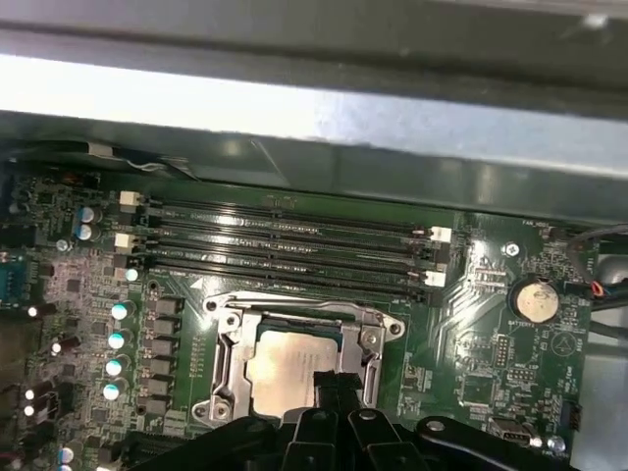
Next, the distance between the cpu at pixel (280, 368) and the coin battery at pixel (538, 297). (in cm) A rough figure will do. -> about 13 centimetres
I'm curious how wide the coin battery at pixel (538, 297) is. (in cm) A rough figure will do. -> about 2 centimetres
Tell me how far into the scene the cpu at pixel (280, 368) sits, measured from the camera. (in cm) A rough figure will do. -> about 19 centimetres
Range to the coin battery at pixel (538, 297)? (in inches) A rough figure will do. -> about 7 inches
